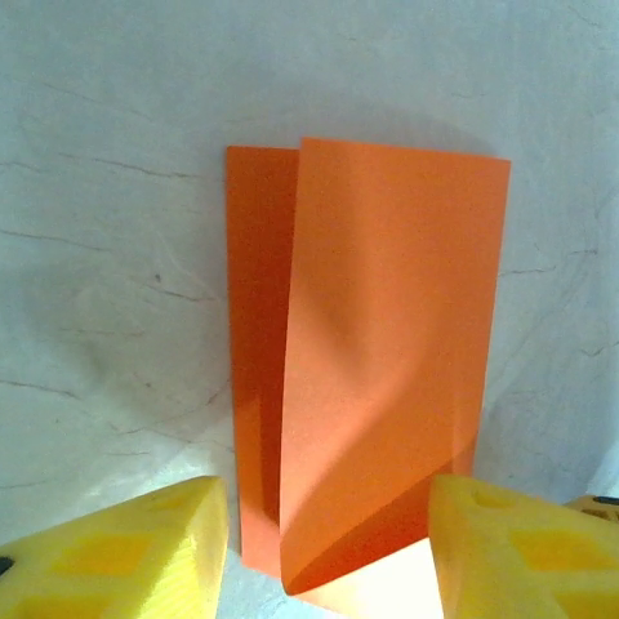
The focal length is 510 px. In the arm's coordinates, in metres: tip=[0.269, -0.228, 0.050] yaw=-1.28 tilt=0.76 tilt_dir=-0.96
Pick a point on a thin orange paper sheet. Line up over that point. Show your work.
Thin orange paper sheet: at (348, 457)
Where the gripper would land: (237, 444)
Error right in the picture ≈ 0.022 m
Error up in the picture ≈ -0.007 m
Picture right, in the arm's axes = (cos(yaw), sin(yaw)) = (cos(-1.28), sin(-1.28)) = (0.287, -0.958)
Picture up, in the arm's axes = (-sin(yaw), cos(yaw)) = (0.958, 0.287)
Move = error right × picture right + error up × picture up = 0.022 × (0.287, -0.958) + (-0.007) × (0.958, 0.287) = (0.000, -0.023) m
Target = tip + move = (0.269, -0.228) + (0.000, -0.023) = (0.269, -0.251) m
Length of the move = √(0.000² + (-0.023)²) = 0.023 m
Lined up before the move (within 0.02 m)? 0.023 ≥ 0.02, so no
